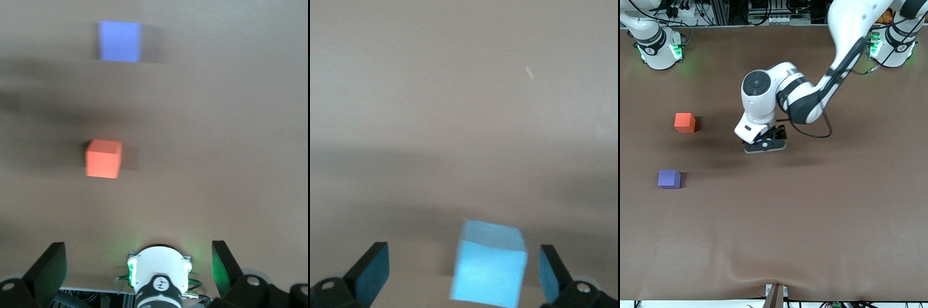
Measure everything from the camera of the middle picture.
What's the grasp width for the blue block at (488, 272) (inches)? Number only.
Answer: 2.1
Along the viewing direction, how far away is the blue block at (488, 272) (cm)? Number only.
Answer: 19.7
